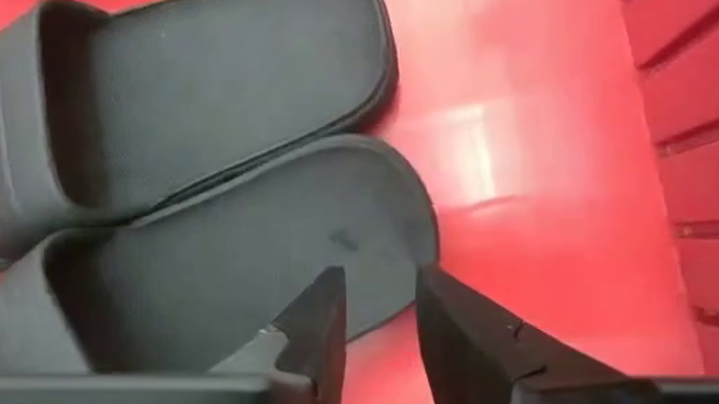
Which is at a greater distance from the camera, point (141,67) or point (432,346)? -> Point (141,67)
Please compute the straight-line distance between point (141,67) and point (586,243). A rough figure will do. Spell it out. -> Eight inches
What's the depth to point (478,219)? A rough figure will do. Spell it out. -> Eight inches
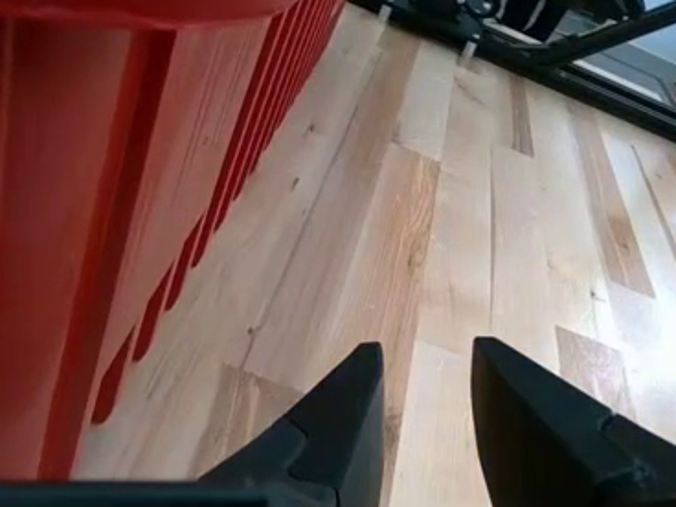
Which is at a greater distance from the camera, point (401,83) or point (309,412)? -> Point (401,83)
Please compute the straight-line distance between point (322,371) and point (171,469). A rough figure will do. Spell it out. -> Three inches
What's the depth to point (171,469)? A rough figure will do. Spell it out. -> Nine inches
